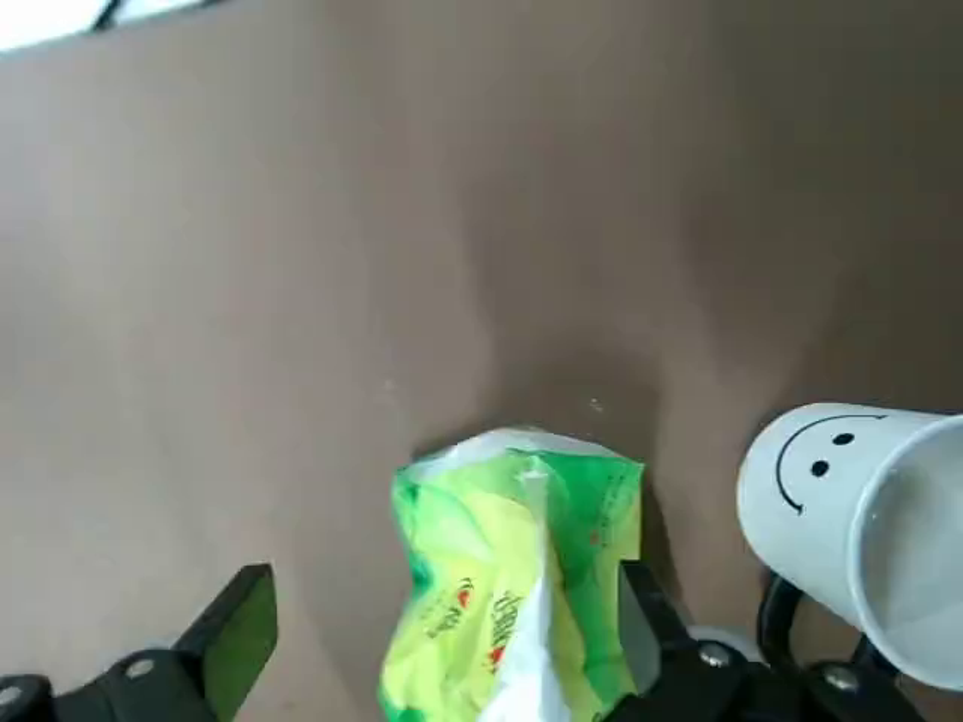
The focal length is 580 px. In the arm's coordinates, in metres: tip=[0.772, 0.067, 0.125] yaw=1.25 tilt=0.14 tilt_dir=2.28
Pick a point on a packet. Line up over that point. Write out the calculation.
Packet: at (519, 572)
Going straight down, the gripper lands at: (449, 511)
Error right in the picture ≈ 0.023 m
Error up in the picture ≈ -0.016 m
Picture right, in the arm's axes = (cos(yaw), sin(yaw)) = (cos(1.25), sin(1.25)) = (0.315, 0.949)
Picture up, in the arm's axes = (-sin(yaw), cos(yaw)) = (-0.949, 0.315)
Move = error right * picture right + error up * picture up = 0.023 * (0.315, 0.949) + (-0.016) * (-0.949, 0.315) = (0.022, 0.017) m
Goal = tip + move = (0.772, 0.067) + (0.022, 0.017) = (0.794, 0.084) m
Length of the move = sqrt(0.022^2 + 0.017^2) = 0.028 m
Lined up already (within 0.02 m)? 0.028 >= 0.02, so no
